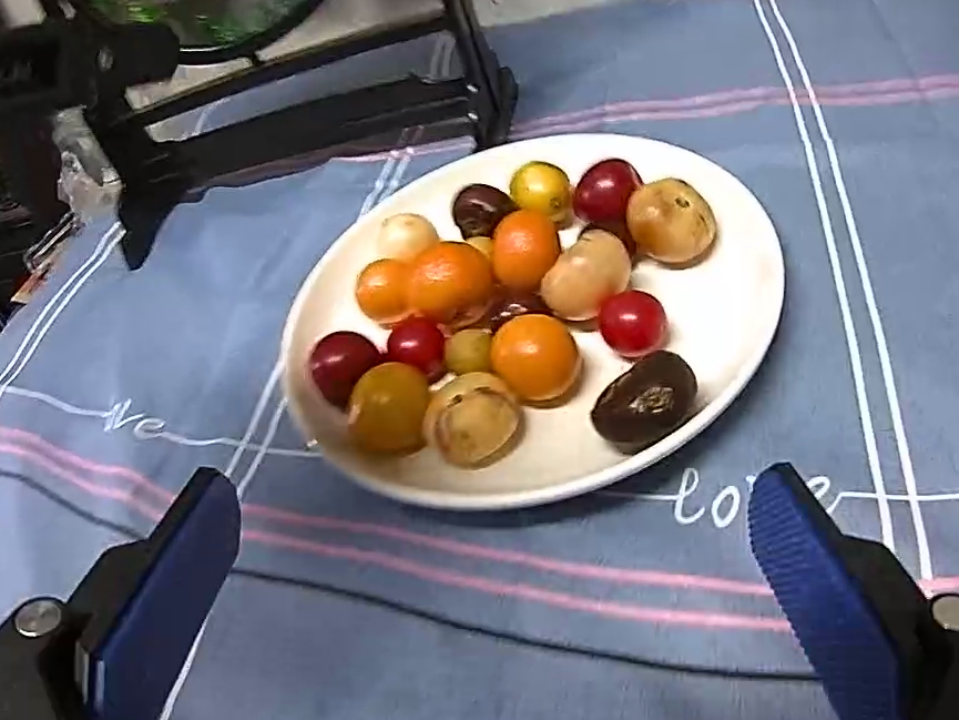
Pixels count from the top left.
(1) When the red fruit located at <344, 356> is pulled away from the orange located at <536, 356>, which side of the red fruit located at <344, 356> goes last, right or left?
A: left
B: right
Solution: B
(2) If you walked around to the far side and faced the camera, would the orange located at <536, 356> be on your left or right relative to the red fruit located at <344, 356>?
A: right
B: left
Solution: B
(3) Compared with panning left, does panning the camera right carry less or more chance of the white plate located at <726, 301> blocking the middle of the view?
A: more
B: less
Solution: A
